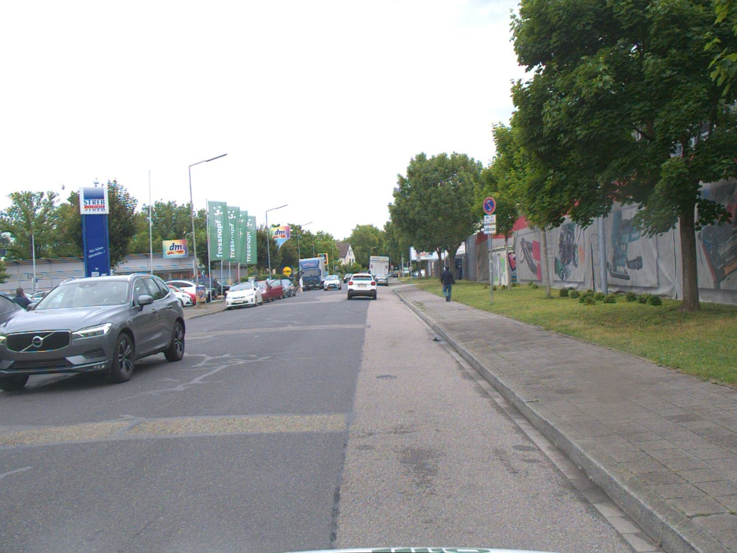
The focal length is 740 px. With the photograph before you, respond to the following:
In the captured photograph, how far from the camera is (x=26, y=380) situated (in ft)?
38.3

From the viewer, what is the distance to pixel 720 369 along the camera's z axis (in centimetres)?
871

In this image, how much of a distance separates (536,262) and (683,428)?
35.6 m

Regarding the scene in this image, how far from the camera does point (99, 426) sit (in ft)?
25.6

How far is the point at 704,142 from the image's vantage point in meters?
13.4

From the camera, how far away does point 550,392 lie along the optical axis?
849cm

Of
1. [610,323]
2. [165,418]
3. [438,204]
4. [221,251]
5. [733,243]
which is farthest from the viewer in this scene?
[438,204]

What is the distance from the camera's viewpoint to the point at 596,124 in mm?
14309

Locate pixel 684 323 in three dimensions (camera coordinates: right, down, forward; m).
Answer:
(6.07, 0.87, 14.09)

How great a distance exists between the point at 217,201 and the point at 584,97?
41032mm

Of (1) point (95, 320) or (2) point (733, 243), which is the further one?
(2) point (733, 243)

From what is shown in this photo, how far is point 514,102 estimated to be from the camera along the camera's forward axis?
53.4 ft

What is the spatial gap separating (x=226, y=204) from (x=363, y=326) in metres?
33.5

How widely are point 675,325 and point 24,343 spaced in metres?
11.3

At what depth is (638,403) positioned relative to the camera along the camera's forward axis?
7552 millimetres

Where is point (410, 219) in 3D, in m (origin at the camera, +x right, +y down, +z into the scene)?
(3.31, -4.34, 58.75)

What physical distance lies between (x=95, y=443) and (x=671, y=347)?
26.5ft

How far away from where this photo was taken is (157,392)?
406 inches

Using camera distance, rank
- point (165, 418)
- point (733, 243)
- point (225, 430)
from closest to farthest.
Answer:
point (225, 430) → point (165, 418) → point (733, 243)

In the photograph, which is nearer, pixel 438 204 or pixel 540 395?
pixel 540 395

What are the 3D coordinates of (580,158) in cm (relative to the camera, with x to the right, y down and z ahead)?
(441, -235, 1535)

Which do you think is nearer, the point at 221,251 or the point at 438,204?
the point at 221,251

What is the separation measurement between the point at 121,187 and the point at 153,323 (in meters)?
30.6
